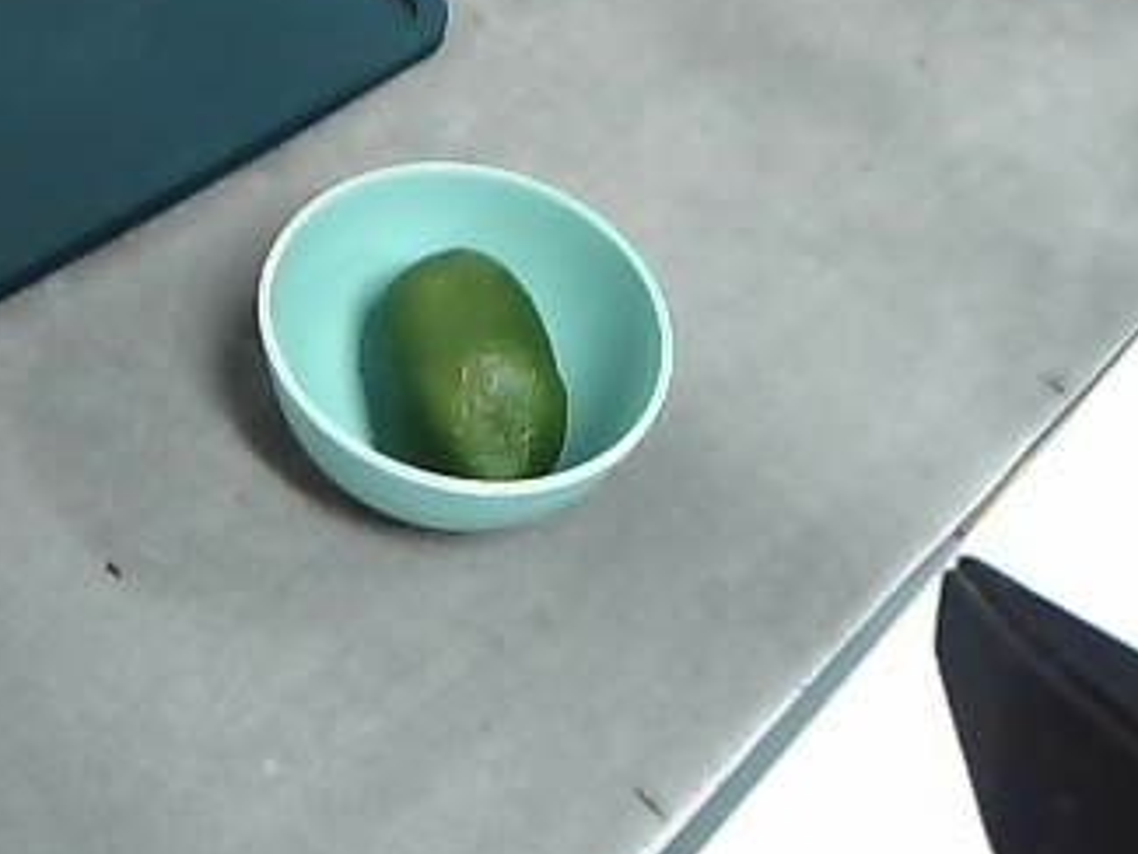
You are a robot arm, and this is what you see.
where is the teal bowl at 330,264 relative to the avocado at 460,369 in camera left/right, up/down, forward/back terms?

3.8 cm to the left; 2.9 cm up; 3.9 cm forward

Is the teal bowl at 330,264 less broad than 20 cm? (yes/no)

Yes

